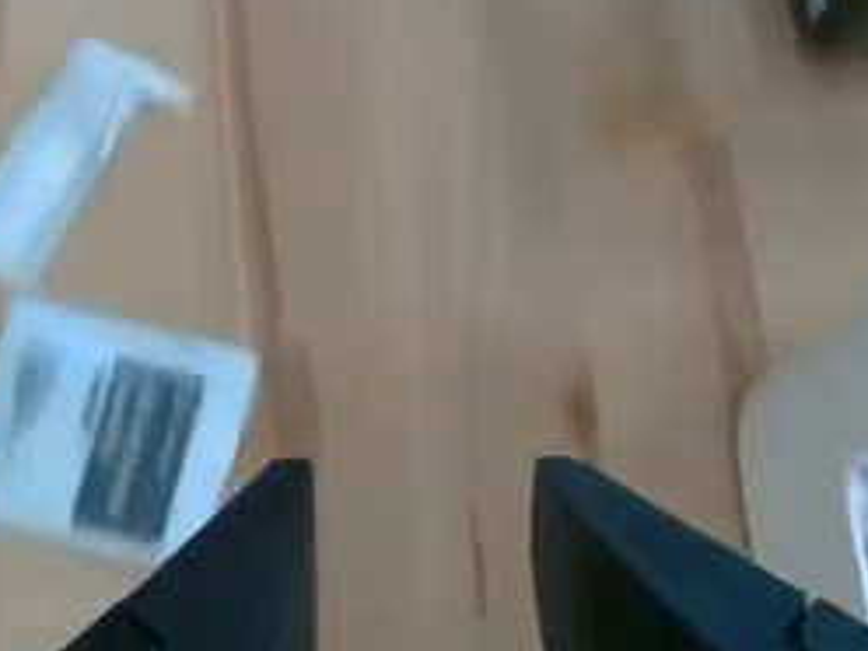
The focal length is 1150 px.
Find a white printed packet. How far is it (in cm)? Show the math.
Location: (117, 400)
Edge pixels: (75, 543), (133, 327)
Apparent size = √((133 - 75)² + (543 - 327)²) = 224 px
True size ≈ 4.8 cm
Distance from the camera = focal length × true size / apparent size = 1150 × 4.8 / 224 = 24.6 cm
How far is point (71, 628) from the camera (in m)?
0.236
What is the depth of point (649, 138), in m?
0.283
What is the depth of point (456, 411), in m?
0.258
